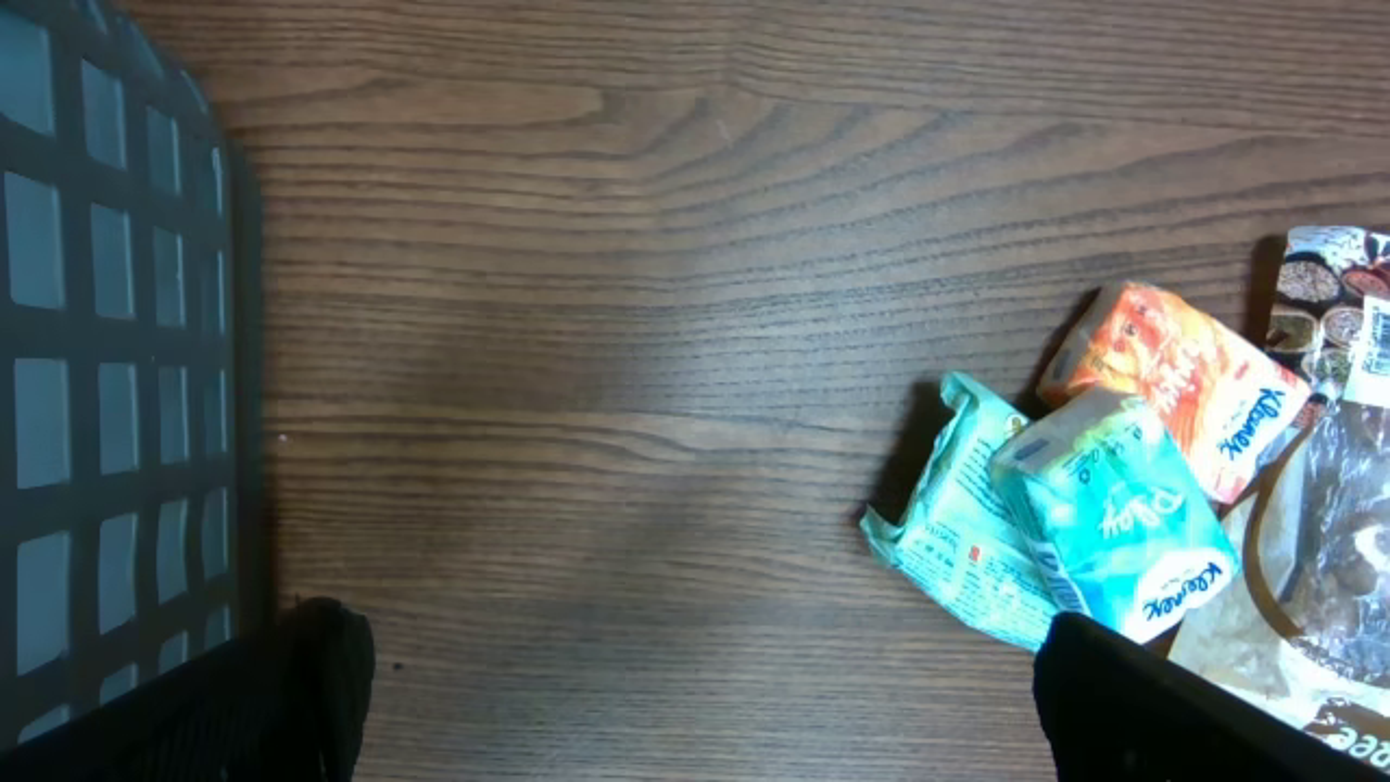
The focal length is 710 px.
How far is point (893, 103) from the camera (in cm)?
27.2
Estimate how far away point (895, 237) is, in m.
0.272
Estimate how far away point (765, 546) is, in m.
0.270
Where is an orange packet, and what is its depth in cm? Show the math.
Location: (1152, 348)
Edge pixels: (1075, 326), (1267, 446)
Size in the image = sqrt((1267 - 1075)**2 + (446 - 326)**2) = 226 px
Real size ~ 7.8 cm
Depth = focal length * real size / size in the image = 710 * 7.8 / 226 = 24.5 cm
